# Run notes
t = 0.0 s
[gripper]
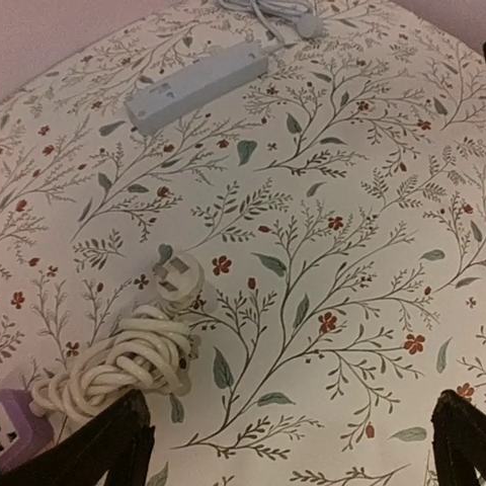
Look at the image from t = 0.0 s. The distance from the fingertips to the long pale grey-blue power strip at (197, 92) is 0.335 m.
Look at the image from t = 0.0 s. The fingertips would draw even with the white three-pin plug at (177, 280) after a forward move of 0.126 m.
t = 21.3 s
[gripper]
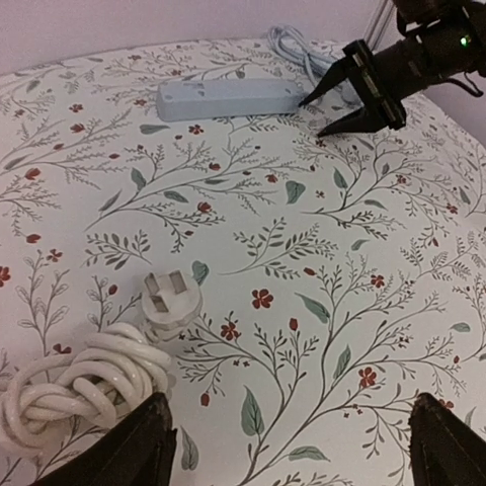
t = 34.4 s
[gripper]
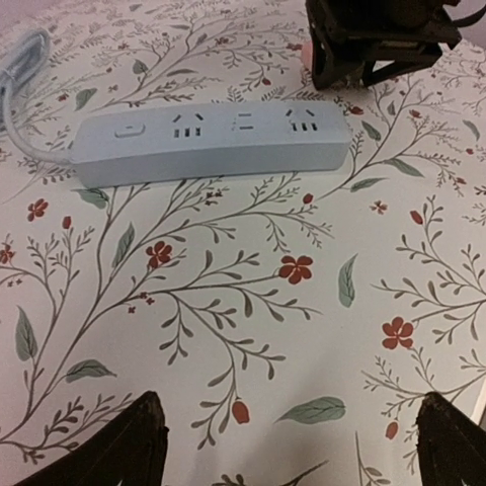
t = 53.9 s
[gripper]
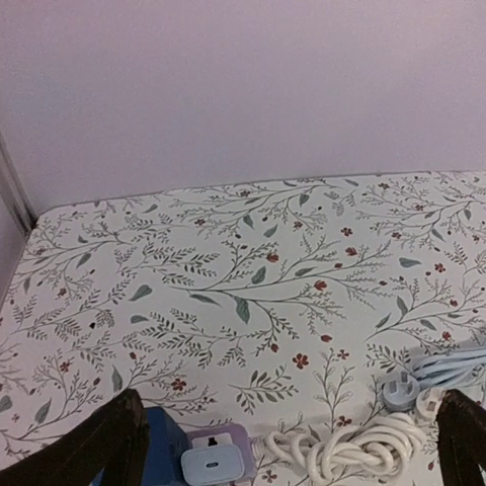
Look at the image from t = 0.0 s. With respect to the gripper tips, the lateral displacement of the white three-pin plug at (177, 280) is 0.076 m left.
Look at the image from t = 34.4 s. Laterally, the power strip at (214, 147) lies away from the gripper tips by 0.044 m left.
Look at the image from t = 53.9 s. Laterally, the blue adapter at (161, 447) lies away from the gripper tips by 0.087 m left.
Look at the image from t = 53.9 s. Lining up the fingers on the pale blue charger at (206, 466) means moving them 0.058 m left and 0.138 m down.
